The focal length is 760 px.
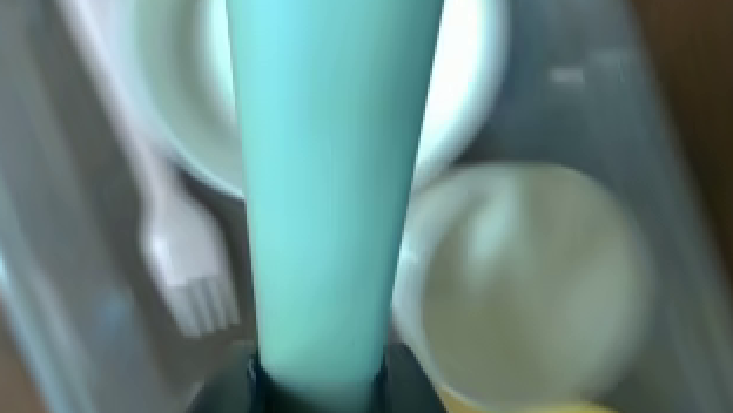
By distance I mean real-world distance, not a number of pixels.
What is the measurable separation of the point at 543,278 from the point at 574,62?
5.18 inches

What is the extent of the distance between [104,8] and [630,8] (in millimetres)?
223

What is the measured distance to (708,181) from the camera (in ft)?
1.147

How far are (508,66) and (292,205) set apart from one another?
10.53 inches

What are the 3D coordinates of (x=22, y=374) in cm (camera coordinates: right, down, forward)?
(-13.2, 6.4, 29.0)

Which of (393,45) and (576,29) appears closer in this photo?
(393,45)

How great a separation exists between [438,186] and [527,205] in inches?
1.11

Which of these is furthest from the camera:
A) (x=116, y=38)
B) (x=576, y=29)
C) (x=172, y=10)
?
(x=576, y=29)

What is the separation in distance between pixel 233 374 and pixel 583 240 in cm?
16.7

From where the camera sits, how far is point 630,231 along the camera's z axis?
23.7 centimetres

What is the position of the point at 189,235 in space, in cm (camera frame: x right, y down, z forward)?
(-6.9, 1.1, 29.5)

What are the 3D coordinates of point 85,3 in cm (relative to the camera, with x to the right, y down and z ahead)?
(-10.7, -7.7, 27.8)

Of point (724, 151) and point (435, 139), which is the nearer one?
point (435, 139)

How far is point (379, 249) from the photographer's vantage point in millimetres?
77

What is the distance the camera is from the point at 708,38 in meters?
0.344

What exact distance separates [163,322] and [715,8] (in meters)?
0.274

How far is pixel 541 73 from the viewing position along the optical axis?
0.328 metres

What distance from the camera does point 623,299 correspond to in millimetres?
240

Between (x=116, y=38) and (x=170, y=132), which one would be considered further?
(x=116, y=38)

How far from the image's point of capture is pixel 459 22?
24.3cm

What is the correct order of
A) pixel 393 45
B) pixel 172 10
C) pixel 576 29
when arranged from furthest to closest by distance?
pixel 576 29
pixel 172 10
pixel 393 45

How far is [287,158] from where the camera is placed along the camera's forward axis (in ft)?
0.229

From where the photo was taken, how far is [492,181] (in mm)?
231
